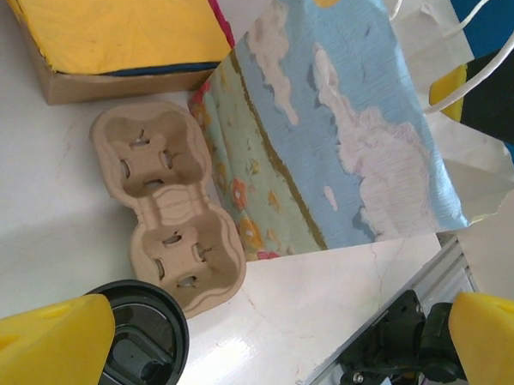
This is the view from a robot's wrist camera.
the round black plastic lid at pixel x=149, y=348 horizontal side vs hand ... left
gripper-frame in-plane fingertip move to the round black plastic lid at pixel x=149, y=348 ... 0.083m left / 0.117m down
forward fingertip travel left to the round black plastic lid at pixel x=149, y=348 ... 0.080m
